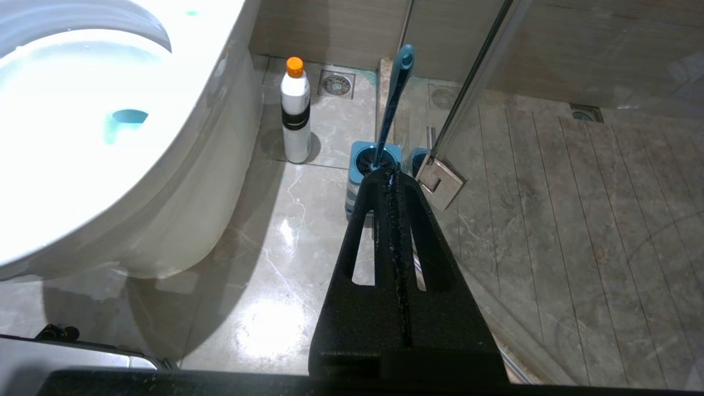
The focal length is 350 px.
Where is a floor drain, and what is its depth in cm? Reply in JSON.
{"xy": [336, 86], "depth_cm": 101.8}
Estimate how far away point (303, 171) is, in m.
0.86
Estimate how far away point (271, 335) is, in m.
0.68
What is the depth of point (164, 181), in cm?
42.4
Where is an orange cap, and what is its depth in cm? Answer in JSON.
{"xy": [294, 64], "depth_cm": 66.7}
